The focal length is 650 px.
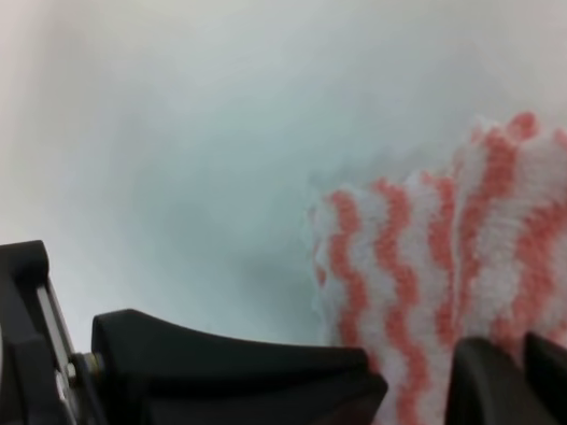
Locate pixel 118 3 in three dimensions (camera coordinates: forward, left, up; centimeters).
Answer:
(25.1, 6.2, 7.9)

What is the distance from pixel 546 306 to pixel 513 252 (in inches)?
0.43

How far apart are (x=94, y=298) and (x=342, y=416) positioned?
0.412 feet

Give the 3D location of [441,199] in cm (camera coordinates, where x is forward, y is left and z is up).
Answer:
(17.0, -4.0, 0.3)

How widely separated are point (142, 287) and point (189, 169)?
4.5cm

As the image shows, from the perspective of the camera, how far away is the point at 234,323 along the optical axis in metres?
0.21

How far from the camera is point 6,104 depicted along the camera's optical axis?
0.27 metres

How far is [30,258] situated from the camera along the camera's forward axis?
15.8 centimetres

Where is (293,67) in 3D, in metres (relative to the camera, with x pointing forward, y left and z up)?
(0.211, -0.003, 0.046)

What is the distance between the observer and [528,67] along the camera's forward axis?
0.591 feet

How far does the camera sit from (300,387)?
14.1 centimetres

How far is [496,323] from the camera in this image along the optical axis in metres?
0.11

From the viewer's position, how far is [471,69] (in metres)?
0.19

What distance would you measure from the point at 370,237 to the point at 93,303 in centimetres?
11.5

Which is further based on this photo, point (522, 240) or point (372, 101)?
point (372, 101)

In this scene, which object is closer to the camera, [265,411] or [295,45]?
[265,411]

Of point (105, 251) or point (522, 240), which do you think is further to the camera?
point (105, 251)

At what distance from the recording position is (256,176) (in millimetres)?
212

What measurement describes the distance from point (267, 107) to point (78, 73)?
0.09m

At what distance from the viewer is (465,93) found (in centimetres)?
18.7
